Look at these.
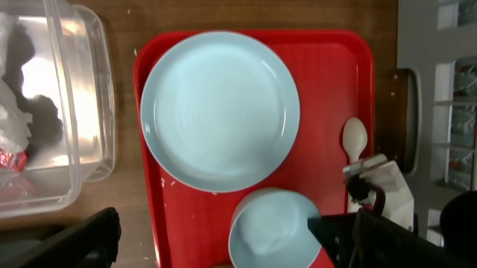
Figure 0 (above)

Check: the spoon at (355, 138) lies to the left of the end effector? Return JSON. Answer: {"estimate": false}
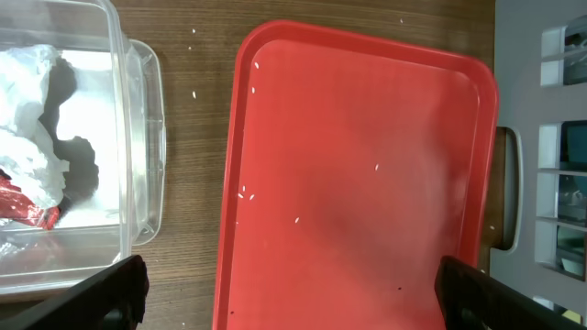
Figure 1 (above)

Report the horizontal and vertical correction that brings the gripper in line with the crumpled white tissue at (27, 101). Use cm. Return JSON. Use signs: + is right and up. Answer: {"right_cm": -20.8, "up_cm": 1.5}
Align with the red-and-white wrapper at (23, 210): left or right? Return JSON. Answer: {"estimate": "left"}
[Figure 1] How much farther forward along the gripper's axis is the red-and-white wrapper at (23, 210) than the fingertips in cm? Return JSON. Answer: {"estimate_cm": 13.5}
